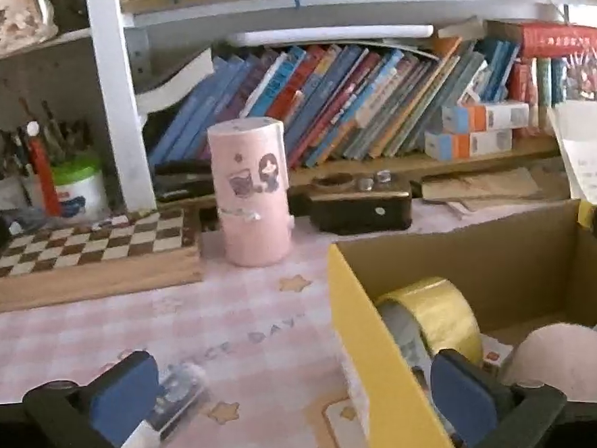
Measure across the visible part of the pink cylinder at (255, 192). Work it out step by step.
Physical size ≈ 8.2 cm
Edge pixels: (216, 196), (287, 189)
Apparent size = √((287 - 216)² + (196 - 189)²) = 71 px
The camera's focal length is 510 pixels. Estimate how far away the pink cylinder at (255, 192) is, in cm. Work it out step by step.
Distance from the camera = focal length · physical size / apparent size = 510 · 8.2 / 71 = 58.9 cm
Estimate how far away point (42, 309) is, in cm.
54.5
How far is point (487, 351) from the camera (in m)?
0.385
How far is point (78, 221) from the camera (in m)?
0.724
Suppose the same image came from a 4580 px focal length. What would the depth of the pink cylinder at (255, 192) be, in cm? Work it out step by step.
Distance from the camera = focal length · physical size / apparent size = 4580 · 8.2 / 71 = 529.0 cm
